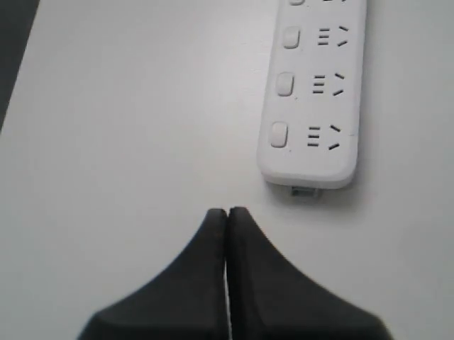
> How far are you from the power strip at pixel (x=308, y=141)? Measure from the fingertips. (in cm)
Roughly 14.8 centimetres
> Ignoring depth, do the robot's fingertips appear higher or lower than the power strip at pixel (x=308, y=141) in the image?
Lower
